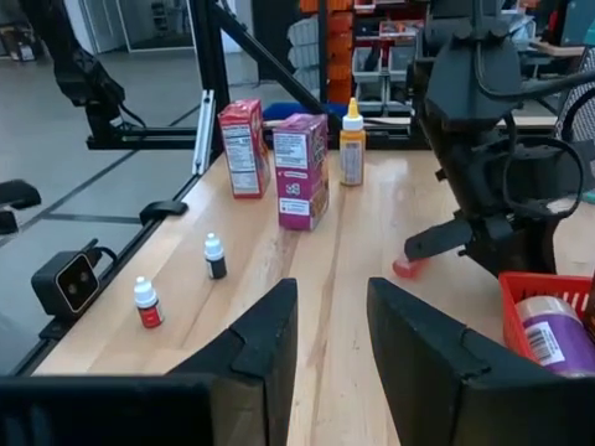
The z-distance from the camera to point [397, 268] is 397 mm.
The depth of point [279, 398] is 69 mm.
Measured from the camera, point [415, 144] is 690 mm away.
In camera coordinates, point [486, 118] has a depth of 279 mm.
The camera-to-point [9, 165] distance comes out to 3080 mm.
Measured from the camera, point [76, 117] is 4171 mm away.
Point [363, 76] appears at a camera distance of 2280 mm.
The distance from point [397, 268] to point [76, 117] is 4643 mm.
